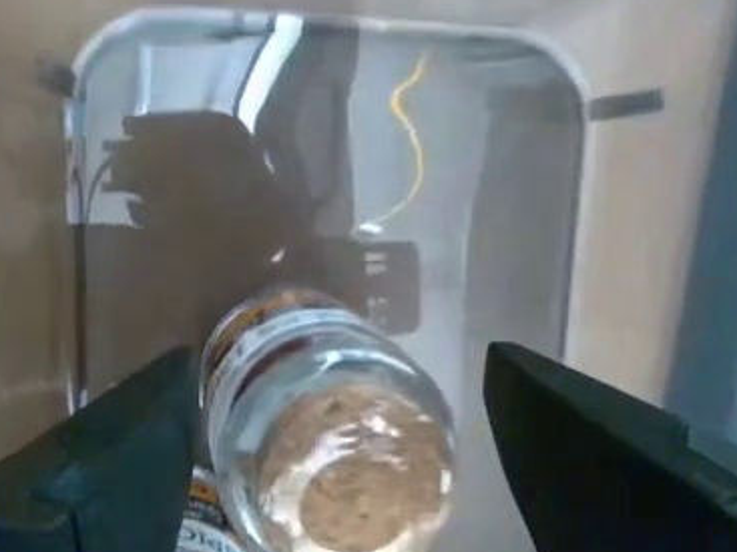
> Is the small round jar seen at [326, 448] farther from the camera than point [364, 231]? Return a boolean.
False
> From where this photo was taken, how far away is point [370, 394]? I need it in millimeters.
Approximately 100 mm.
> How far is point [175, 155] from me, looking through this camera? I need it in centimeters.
Estimated at 14.5 cm.
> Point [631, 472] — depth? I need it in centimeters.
Looks like 7.4 cm.
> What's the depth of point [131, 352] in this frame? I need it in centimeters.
Approximately 14.9 cm.
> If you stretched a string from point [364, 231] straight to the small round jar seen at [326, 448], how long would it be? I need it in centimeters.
Approximately 7.3 cm.
